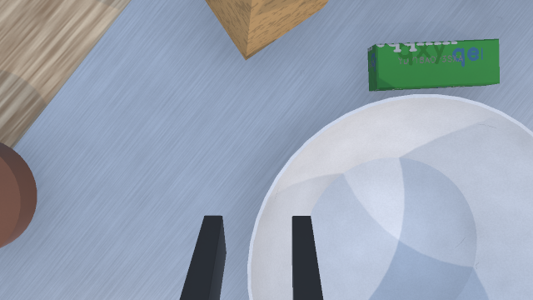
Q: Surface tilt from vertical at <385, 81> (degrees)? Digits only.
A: 90
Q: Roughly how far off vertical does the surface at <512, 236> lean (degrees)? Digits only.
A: 41
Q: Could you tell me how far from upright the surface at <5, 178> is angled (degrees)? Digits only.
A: 90
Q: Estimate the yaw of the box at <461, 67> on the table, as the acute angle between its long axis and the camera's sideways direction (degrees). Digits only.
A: 3
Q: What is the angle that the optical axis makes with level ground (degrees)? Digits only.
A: 85
